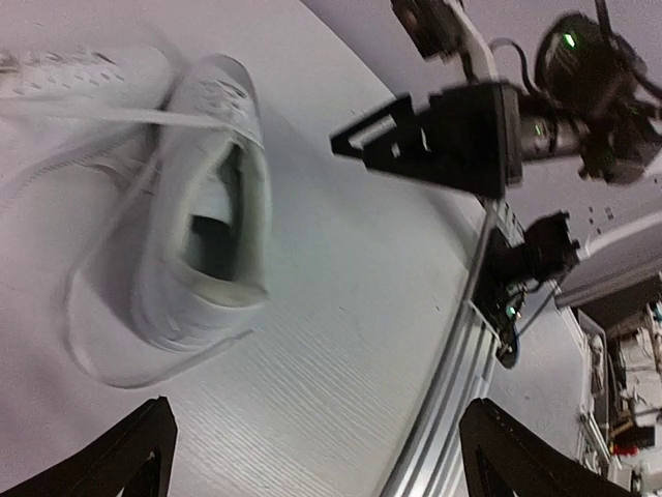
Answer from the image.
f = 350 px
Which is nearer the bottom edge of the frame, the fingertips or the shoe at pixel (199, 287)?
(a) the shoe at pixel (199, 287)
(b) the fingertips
b
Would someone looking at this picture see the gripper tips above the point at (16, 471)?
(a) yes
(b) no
a
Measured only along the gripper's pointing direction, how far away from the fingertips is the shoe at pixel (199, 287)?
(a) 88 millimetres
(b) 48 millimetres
a
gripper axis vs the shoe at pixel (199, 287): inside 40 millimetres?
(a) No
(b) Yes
a
